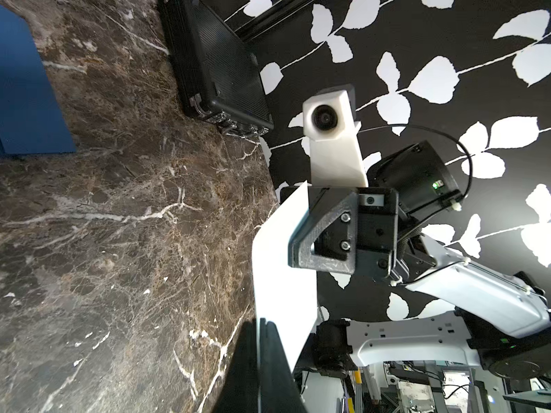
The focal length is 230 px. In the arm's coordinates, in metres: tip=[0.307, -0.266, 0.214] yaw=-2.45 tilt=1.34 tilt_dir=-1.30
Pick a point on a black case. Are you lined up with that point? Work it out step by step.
Black case: at (216, 69)
Going straight down, the gripper lands at: (37, 352)
Gap right in the image ≈ 0.045 m
Gap up in the image ≈ 0.400 m
Image right, in the arm's axes = (cos(yaw), sin(yaw)) = (cos(-2.45), sin(-2.45)) = (-0.770, -0.638)
Image up, in the arm's axes = (-sin(yaw), cos(yaw)) = (0.638, -0.770)
Move = gap right × image right + gap up × image up = 0.045 × (-0.770, -0.638) + 0.400 × (0.638, -0.770) = (0.221, -0.337) m
Goal = tip + move = (0.307, -0.266) + (0.221, -0.337) = (0.528, -0.603) m
Length of the move = √(0.221² + (-0.337)²) = 0.403 m
Lined up (within 0.02 m)? 0.403 ≥ 0.02, so no
